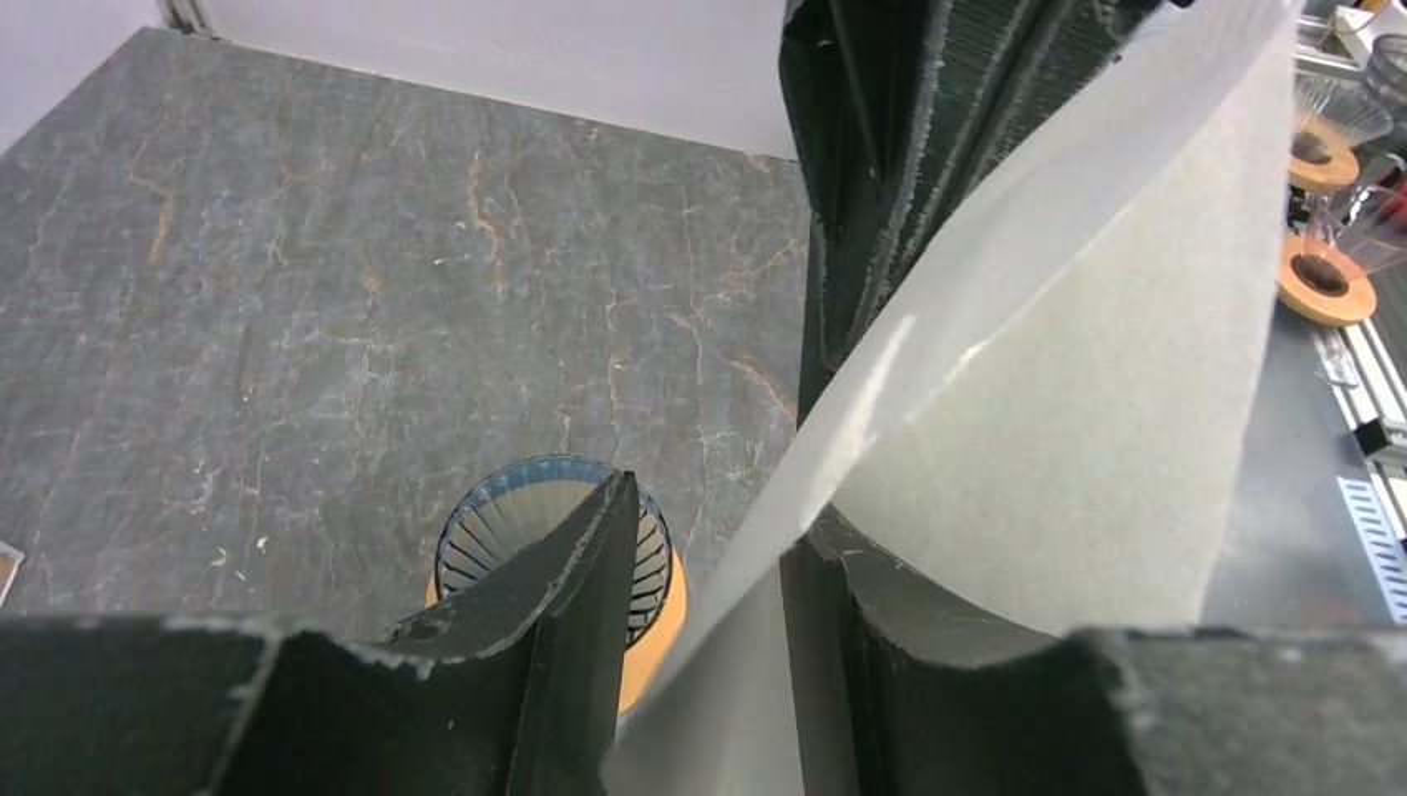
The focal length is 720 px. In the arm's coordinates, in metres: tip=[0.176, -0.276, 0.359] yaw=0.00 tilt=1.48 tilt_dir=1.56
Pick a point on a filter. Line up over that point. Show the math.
Filter: at (525, 498)
Going straight down, the gripper lands at: (641, 751)
Offset right in the picture ≈ -0.064 m
Offset up in the picture ≈ 0.078 m
Picture right, in the arm's axes = (cos(yaw), sin(yaw)) = (cos(0.00), sin(0.00)) = (1.000, 0.000)
Picture up, in the arm's axes = (-sin(yaw), cos(yaw)) = (0.000, 1.000)
Move = offset right * picture right + offset up * picture up = -0.064 * (1.000, 0.000) + 0.078 * (0.000, 1.000) = (-0.064, 0.078) m
New position = tip + move = (0.176, -0.276) + (-0.064, 0.078) = (0.112, -0.198) m
Length of the move = sqrt((-0.064)^2 + 0.078^2) = 0.101 m
Lined up already (within 0.02 m)? 0.101 >= 0.02, so no
